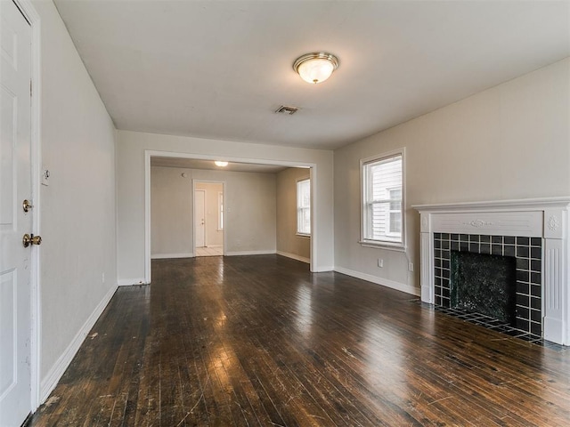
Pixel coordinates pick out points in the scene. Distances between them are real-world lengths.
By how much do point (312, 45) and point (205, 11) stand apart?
0.87 metres

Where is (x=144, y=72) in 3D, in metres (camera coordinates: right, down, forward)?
(-1.37, -1.37, 2.96)

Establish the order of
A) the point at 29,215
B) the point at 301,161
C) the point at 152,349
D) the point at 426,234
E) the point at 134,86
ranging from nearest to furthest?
the point at 29,215 → the point at 152,349 → the point at 134,86 → the point at 426,234 → the point at 301,161

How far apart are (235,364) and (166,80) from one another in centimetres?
278

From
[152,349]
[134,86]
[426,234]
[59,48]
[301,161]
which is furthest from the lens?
[301,161]

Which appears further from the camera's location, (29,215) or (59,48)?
(59,48)

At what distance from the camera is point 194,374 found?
2133 millimetres

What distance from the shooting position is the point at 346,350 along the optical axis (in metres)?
2.53

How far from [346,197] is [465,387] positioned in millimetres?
4185

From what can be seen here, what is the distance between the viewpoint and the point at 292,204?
8.30m

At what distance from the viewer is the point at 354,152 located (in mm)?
5617

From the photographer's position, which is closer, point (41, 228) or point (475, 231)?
point (41, 228)

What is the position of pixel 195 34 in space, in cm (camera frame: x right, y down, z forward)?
(-69, -139, 235)

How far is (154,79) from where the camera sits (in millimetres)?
3115

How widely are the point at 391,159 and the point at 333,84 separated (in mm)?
2072

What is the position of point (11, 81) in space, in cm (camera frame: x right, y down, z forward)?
(-135, -65, 150)

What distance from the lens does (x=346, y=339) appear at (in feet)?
9.07

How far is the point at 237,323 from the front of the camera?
10.4 feet

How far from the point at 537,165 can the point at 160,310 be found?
14.0ft

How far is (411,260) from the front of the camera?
4402 mm

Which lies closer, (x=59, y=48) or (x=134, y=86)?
(x=59, y=48)

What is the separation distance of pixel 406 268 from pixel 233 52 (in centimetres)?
363

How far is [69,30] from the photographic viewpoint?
2320 mm
